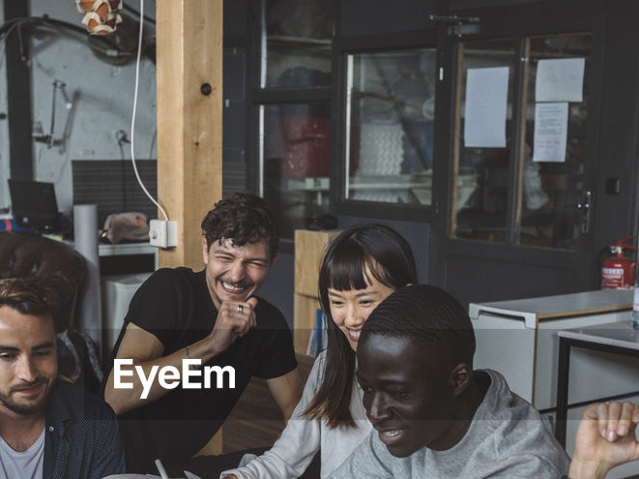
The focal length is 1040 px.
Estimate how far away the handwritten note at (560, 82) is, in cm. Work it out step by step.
Edge pixels: (535, 80), (583, 80)
Real size ≈ 25.8 cm
Apparent size = 583 - 535 = 48 px
Depth = focal length · real size / apparent size = 1040 · 25.8 / 48 = 559.0 cm
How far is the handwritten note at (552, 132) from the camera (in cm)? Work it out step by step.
Edge pixels: (551, 102), (549, 163)
Real size ≈ 32.7 cm
Apparent size = √((551 - 549)² + (163 - 102)²) = 61 px
Depth = focal length · real size / apparent size = 1040 · 32.7 / 61 = 557.5 cm
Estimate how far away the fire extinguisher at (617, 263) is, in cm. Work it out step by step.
Edge pixels: (620, 239), (619, 288)
Real size ≈ 23.8 cm
Apparent size = √((620 - 619)² + (288 - 239)²) = 49 px
Depth = focal length · real size / apparent size = 1040 · 23.8 / 49 = 505.1 cm
